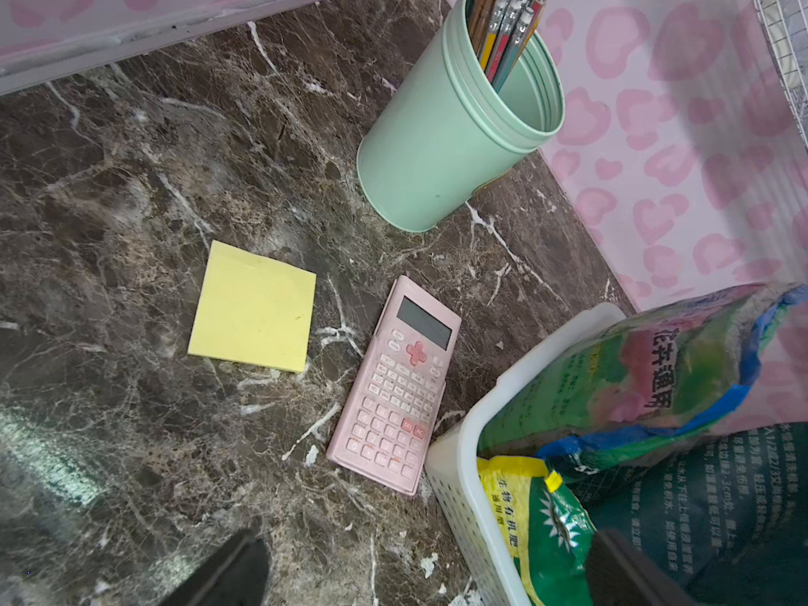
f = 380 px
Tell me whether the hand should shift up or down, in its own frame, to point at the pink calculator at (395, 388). down
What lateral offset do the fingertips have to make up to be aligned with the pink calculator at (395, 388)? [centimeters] left by 2.6cm
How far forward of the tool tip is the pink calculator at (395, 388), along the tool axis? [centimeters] 20.2cm
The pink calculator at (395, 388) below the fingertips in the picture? no
